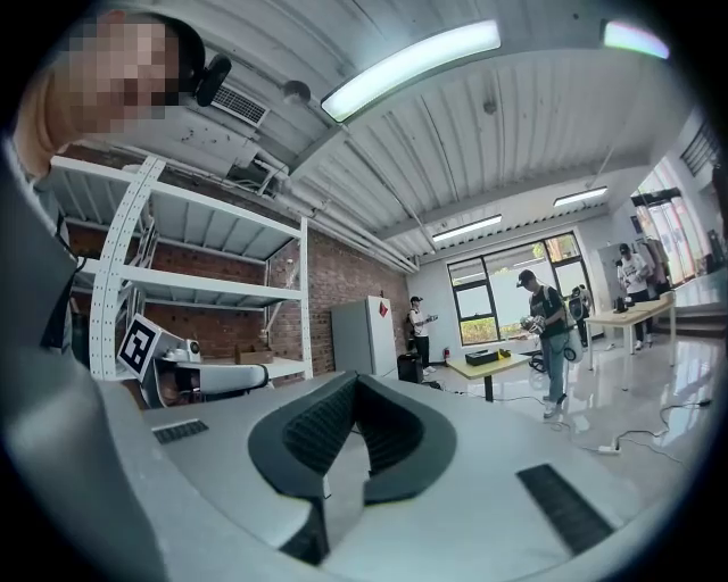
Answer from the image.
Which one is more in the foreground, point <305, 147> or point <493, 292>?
point <305, 147>
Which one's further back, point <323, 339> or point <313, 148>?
point <323, 339>
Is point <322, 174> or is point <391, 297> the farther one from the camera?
point <391, 297>
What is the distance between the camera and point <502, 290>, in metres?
3.4
